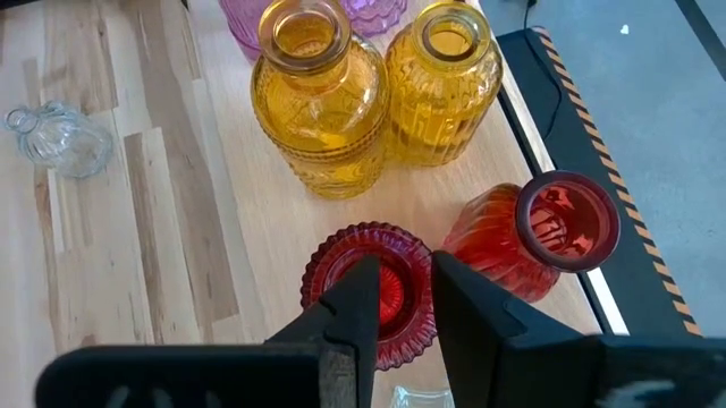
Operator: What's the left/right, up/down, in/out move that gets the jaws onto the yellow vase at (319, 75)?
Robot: Approximately 2.9 cm to the left, 5.3 cm up and 4.7 cm forward.
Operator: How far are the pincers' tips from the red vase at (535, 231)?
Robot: I estimate 5.6 cm.
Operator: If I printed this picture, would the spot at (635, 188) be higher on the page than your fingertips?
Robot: Yes.
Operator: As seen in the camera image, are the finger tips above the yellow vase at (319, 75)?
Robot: No.
